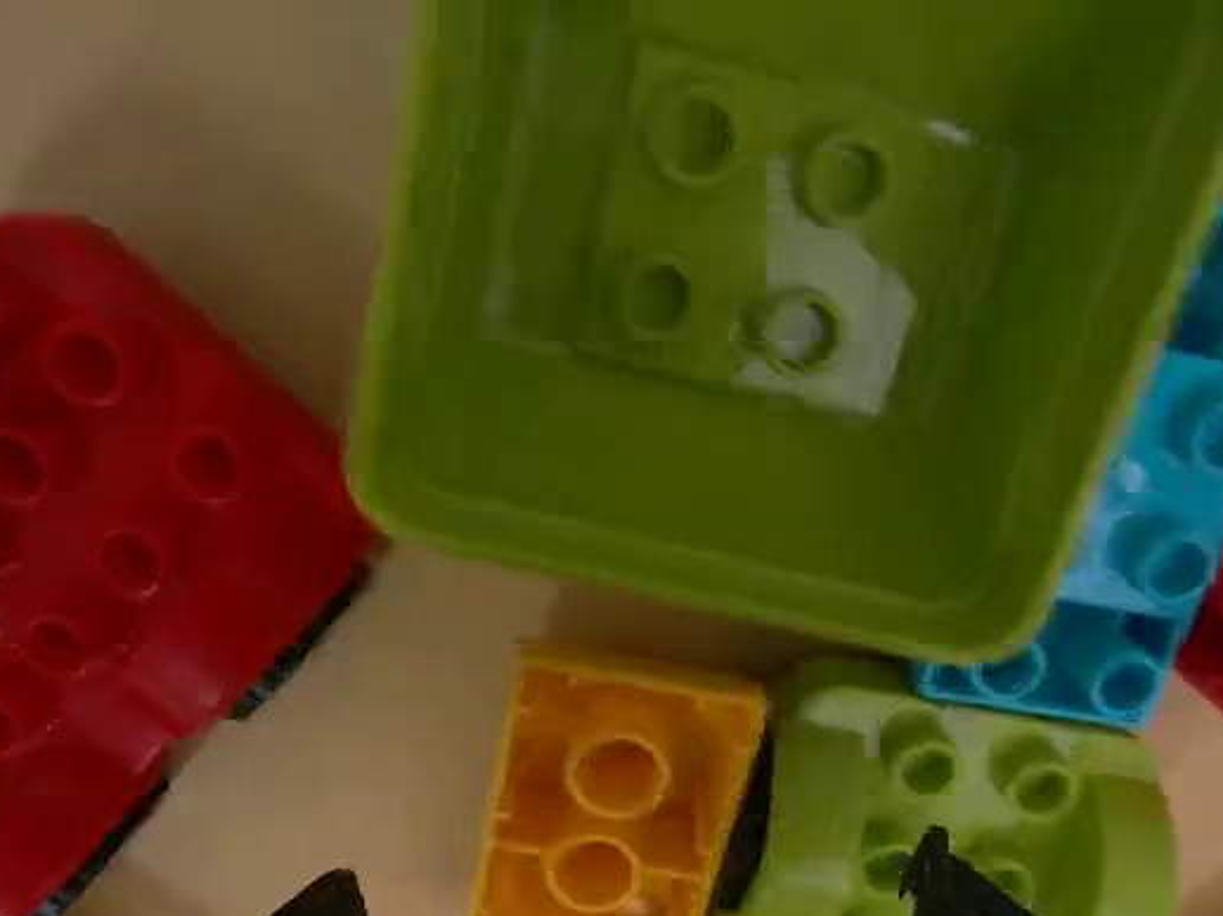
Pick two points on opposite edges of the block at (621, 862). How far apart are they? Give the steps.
Physical size ≈ 3.2 cm
Endpoints: (486, 836), (714, 880)
Size in the image = √((714 - 486)² + (880 - 836)²) = 232 px
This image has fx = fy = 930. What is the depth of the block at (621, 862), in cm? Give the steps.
Distance = focal length · physical size / size in the image = 930 · 3.2 / 232 = 12.8 cm
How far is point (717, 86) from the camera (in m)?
0.096
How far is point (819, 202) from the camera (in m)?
0.100
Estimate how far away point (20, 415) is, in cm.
10.0
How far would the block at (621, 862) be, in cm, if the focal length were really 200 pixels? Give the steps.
Distance = focal length · physical size / size in the image = 200 · 3.2 / 232 = 2.8 cm
